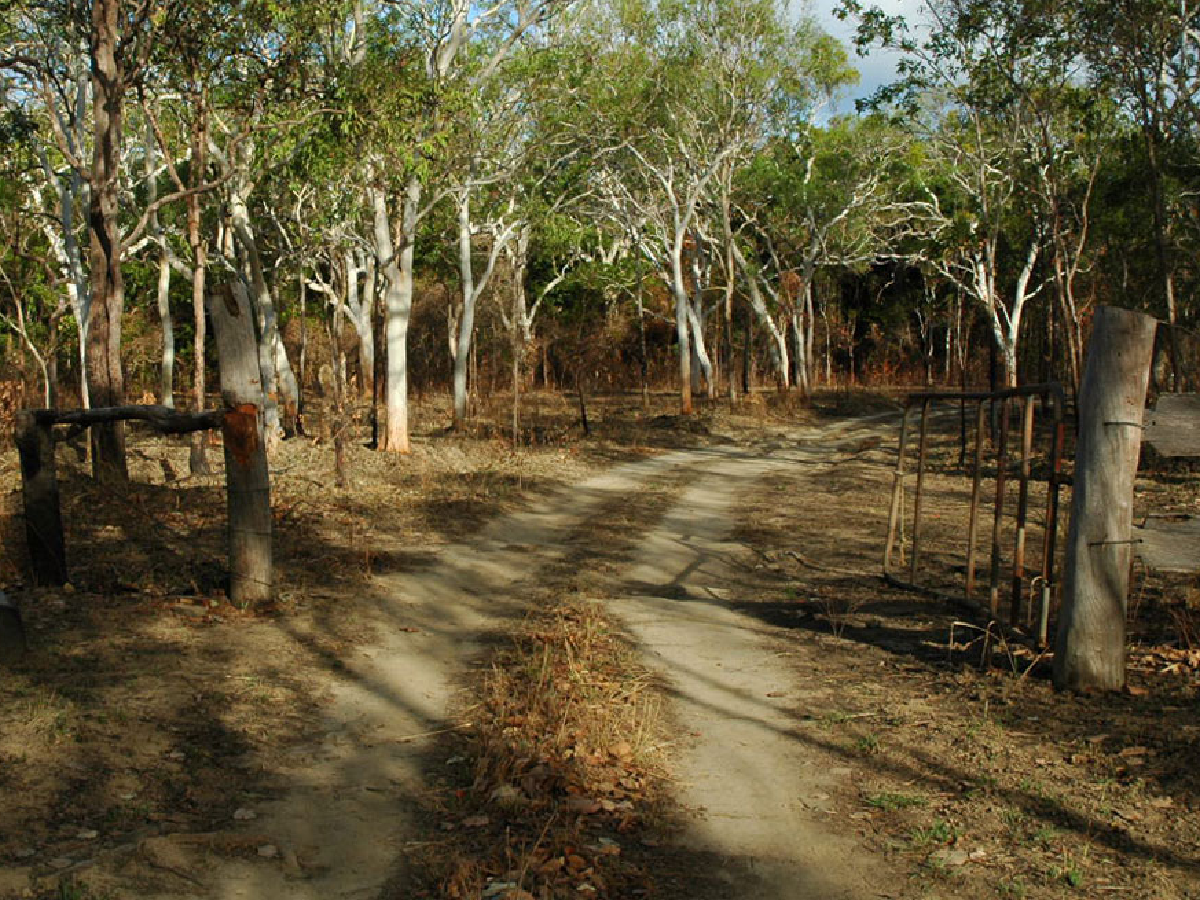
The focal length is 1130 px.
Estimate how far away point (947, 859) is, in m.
4.23
